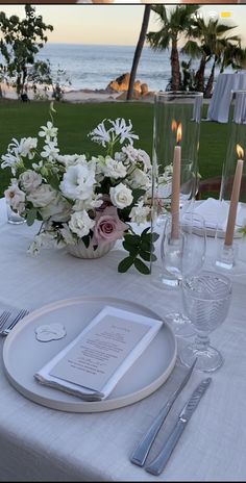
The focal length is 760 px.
### Tell me how wide the cylindrical glass vase located at (165, 145) is. (Unit: cm) Round it. Format: JSON
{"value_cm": 9}

### Tell me how wide the printed menu card is. (Unit: cm) Round it. Format: JSON
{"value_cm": 9}

### Tell me how wide the stemmed wine glass located at (182, 259) is. (Unit: cm) Round it. Format: JSON
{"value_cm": 8}

### Along whichever side is longest, how long is the tall taper candle located at (175, 191)? (Unit: cm) Round it. Format: JSON
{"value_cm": 18}

### Distance of the tall taper candle located at (175, 191) from the lens? (Unit: cm) Round it. Format: JSON
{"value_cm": 146}

### What's farther from the viewpoint: the silver knife located at (156, 425) or the cylindrical glass vase located at (165, 145)? Format: JSON
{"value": "cylindrical glass vase"}

